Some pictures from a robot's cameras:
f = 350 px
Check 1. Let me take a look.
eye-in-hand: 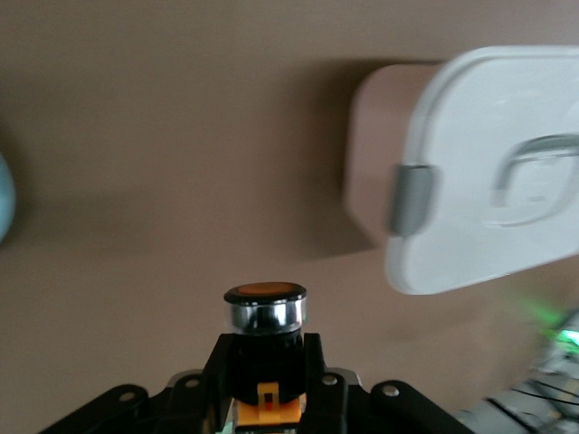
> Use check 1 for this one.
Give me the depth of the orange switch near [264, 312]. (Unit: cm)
I'd estimate 13.9 centimetres.
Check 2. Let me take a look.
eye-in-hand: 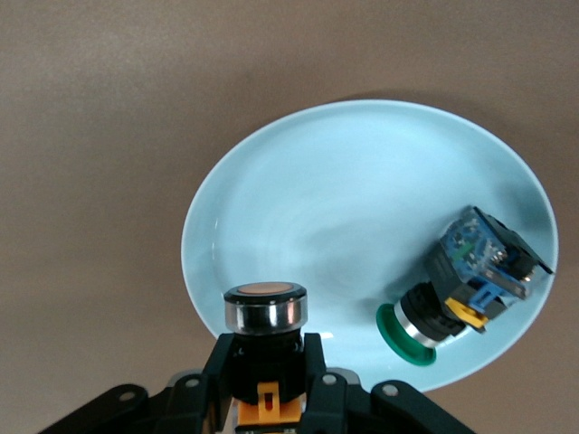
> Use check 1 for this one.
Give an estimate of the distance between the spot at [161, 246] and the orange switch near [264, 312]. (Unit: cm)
Roughly 28.8 centimetres.
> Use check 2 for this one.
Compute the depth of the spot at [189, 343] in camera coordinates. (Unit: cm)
About 24.3 centimetres from the camera.
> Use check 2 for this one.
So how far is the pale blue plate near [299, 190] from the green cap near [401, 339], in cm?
Straight line: 9.2 centimetres.
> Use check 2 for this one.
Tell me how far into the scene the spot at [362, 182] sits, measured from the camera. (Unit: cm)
I'd say 16.7 centimetres.
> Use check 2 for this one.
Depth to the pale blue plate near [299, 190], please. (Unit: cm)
Depth: 17.2 centimetres.
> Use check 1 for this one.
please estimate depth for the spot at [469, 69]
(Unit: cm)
The camera is 25.1 centimetres from the spot at [469, 69].
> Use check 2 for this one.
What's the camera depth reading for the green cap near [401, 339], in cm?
It's roughly 17.8 centimetres from the lens.
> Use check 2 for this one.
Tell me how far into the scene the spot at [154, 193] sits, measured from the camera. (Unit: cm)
Close to 18.7 centimetres.
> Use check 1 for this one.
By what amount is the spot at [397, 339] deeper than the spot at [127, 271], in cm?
It's 26.2 centimetres farther away.
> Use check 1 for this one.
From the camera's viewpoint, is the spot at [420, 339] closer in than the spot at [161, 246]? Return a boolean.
False
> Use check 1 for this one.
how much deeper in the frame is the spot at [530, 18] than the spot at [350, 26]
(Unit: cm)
Something like 7.7 centimetres.
